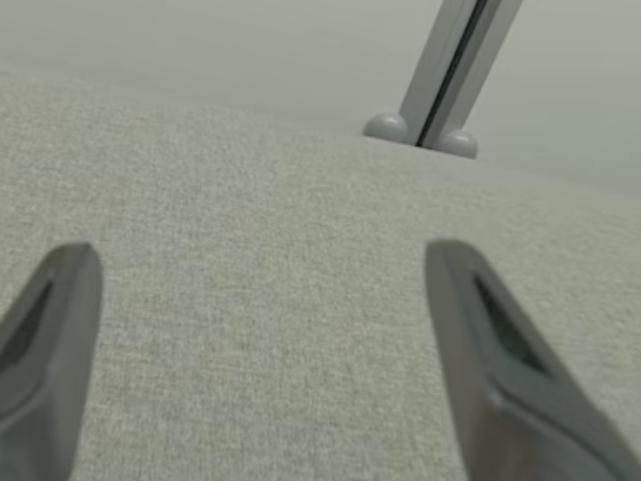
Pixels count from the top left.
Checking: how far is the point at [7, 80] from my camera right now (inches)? 14.5 inches
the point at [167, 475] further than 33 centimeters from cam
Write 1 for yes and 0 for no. 0
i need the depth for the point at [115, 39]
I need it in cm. 69.4 centimeters
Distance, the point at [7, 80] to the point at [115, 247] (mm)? 142 millimeters
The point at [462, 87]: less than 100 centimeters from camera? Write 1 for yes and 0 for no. 1
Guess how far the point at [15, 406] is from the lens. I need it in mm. 79 millimeters
